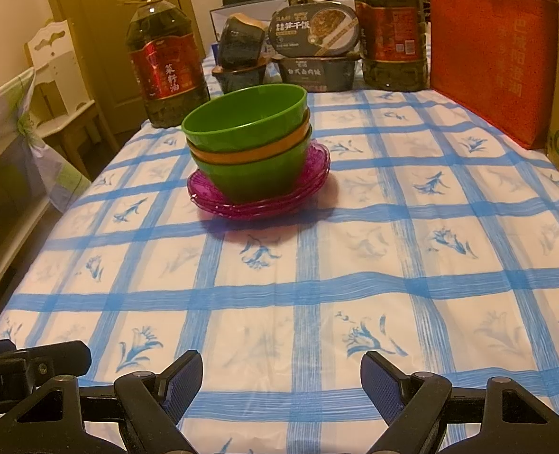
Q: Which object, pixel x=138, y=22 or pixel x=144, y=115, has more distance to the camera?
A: Out of pixel x=138, y=22 and pixel x=144, y=115, the one further from the camera is pixel x=144, y=115.
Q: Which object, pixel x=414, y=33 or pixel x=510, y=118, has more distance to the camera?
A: Out of pixel x=414, y=33 and pixel x=510, y=118, the one further from the camera is pixel x=414, y=33.
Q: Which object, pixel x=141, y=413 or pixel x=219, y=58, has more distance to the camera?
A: Out of pixel x=141, y=413 and pixel x=219, y=58, the one further from the camera is pixel x=219, y=58.
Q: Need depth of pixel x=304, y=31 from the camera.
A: From the look of it, pixel x=304, y=31 is 712 mm from the camera.
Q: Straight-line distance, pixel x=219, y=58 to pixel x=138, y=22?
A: Measured in 3D, the distance from pixel x=219, y=58 to pixel x=138, y=22 is 204 mm.
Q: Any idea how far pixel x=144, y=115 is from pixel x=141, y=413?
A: distance from pixel x=144, y=115 to pixel x=141, y=413 is roughly 2449 mm
